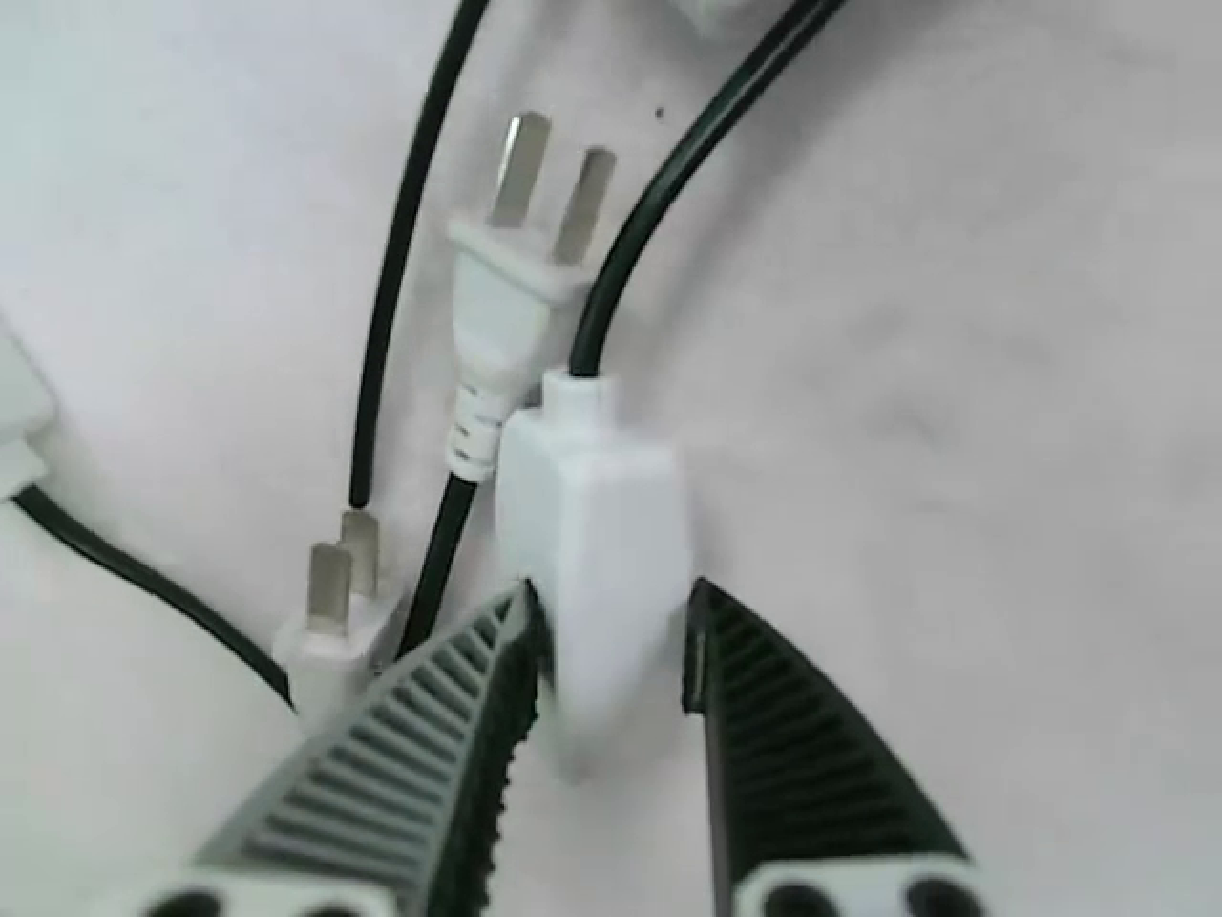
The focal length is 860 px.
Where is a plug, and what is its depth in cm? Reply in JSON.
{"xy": [524, 281], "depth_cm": 11.4}
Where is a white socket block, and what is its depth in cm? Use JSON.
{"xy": [592, 495], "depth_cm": 11.0}
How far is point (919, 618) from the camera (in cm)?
13.3
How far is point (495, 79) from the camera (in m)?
0.118
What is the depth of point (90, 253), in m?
0.132
